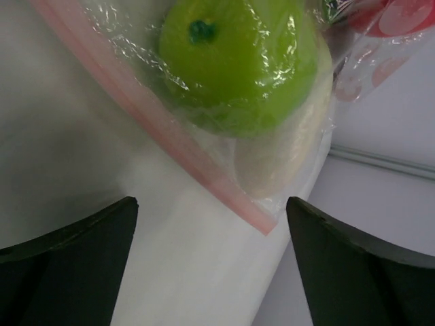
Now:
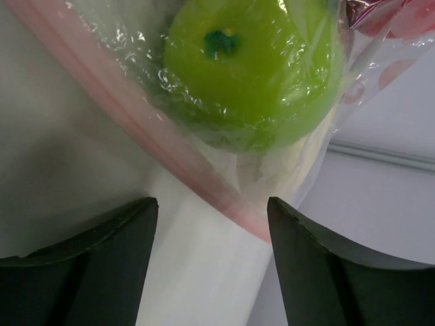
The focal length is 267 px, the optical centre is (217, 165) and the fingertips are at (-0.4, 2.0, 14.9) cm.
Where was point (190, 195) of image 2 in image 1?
[191, 184]
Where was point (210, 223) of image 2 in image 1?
[212, 213]
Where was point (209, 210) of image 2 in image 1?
[211, 200]
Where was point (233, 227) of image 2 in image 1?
[236, 219]
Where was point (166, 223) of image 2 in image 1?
[162, 215]
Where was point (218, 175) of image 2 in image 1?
[211, 159]
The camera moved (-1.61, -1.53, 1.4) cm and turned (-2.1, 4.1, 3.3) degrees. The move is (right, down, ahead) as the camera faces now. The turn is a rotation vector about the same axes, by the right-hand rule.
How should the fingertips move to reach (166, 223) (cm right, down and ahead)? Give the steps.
Same point in image 1: (162, 215)
Lens distortion: small
Corrected for the turn = (162, 215) rotated by (2.1, -4.1, -3.3) degrees = (145, 209)
Shift in x = 145 - 166 = -21 px
Pixels from centre = 145 - 217 = -72 px
Depth = (focal length · move right - pixels from centre · move ahead) / shift = (267 · (-1.61) - (-72) · 1.4) / (-21) = (-429.87 - (-100.8)) / (-21) = -329.07 / (-21) = 15.7 cm
Right of the camera = (x - centre x) · depth / focal length = (166 - 217) · 15.7 / 267 = -3.0 cm
Down from the camera = (y - centre y) · depth / focal length = (223 - 165) · 15.7 / 267 = 3.4 cm
From the fingertips = (right, down, depth) - fingertips = (-3.0, 3.4, 15.7) - (-0.4, 2.0, 14.9) = (-2.6, 1.4, 0.8) cm
Between the fingers? maybe
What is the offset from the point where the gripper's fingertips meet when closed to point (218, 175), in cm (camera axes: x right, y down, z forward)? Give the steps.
Same point in image 1: (211, 159)
Lens distortion: small
Corrected for the turn = (211, 159) rotated by (2.1, -4.1, -3.3) degrees = (191, 150)
Shift in x = 191 - 218 = -27 px
Pixels from centre = 191 - 217 = -26 px
Depth = (focal length · move right - pixels from centre · move ahead) / shift = (267 · (-1.61) - (-26) · 1.4) / (-27) = (-429.87 - (-36.4)) / (-27) = -393.47 / (-27) = 14.6 cm
Right of the camera = (x - centre x) · depth / focal length = (218 - 217) · 14.6 / 267 = 0.1 cm
Down from the camera = (y - centre y) · depth / focal length = (175 - 165) · 14.6 / 267 = 0.5 cm
From the fingertips = (right, down, depth) - fingertips = (0.1, 0.5, 14.6) - (-0.4, 2.0, 14.9) = (0.5, -1.5, -0.3) cm
Between the fingers? maybe
